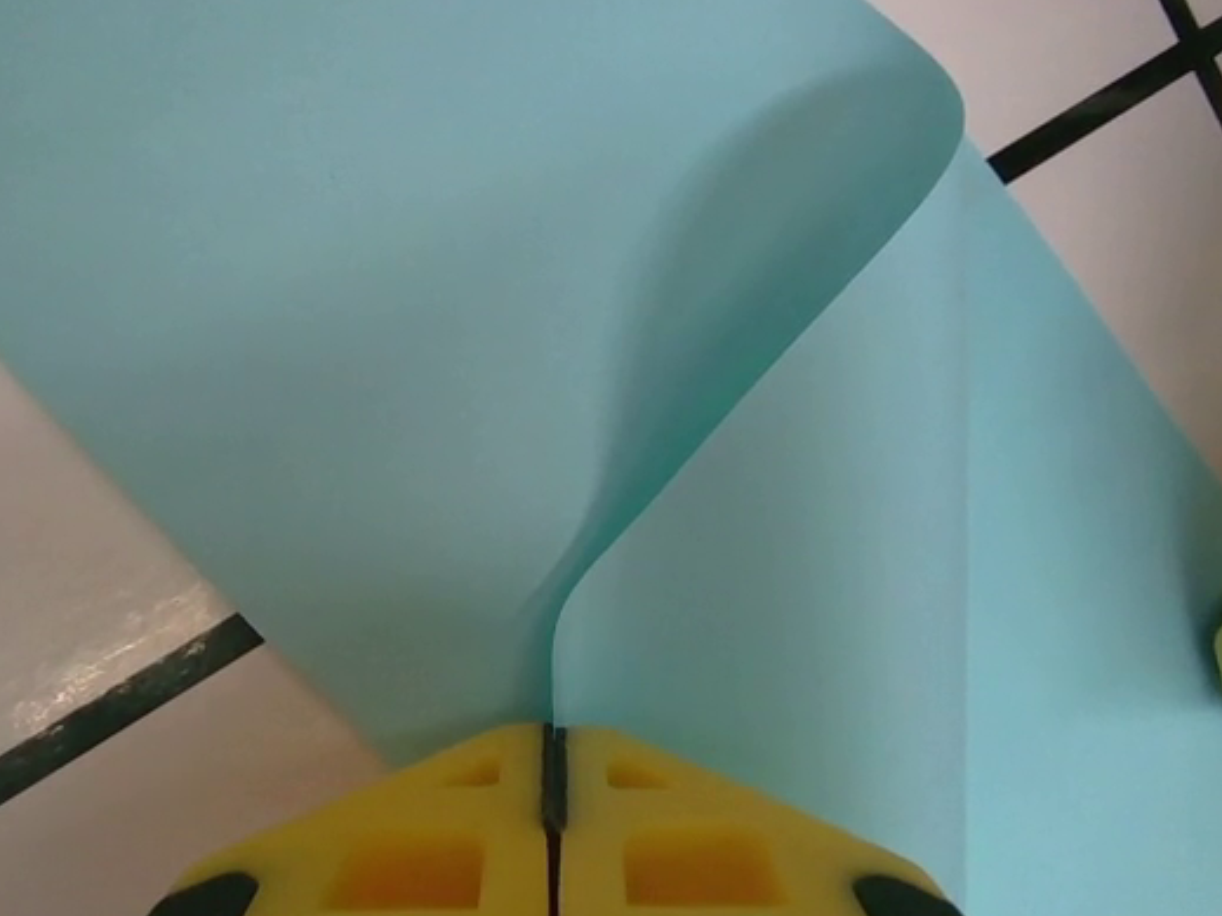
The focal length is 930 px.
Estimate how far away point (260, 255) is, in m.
0.092
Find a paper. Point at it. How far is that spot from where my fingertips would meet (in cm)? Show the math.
Where the fingertips would meet: at (555, 773), depth ~ 9.4 cm
Paper: at (392, 203), depth ~ 9.4 cm
Forward = object depth - fingertip depth = 9.4 - 9.4 = 0.0 cm
Right of the fingertips ~ -1.7 cm
Down from the fingertips ~ -5.8 cm
Total distance = sqrt(forward**2 + right**2 + down**2) = sqrt(0.0**2 + (-1.7)**2 + (-5.8)**2) = 6.0 cm
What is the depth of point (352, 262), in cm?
9.3
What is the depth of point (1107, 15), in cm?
11.3
